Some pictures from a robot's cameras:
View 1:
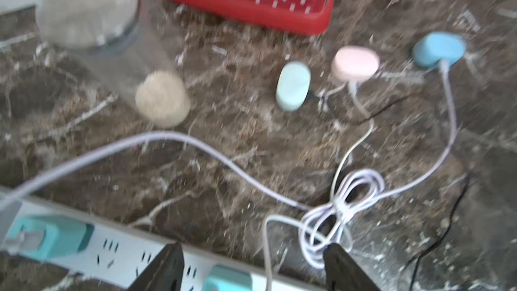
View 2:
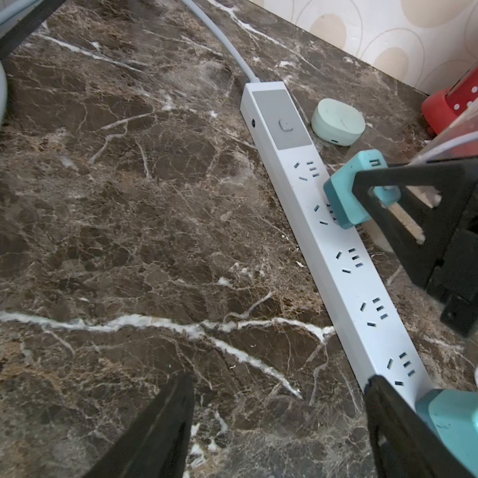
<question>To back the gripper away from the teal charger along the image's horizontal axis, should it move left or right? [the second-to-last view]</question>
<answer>right</answer>
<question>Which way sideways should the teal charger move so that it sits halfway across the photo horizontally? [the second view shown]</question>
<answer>left</answer>
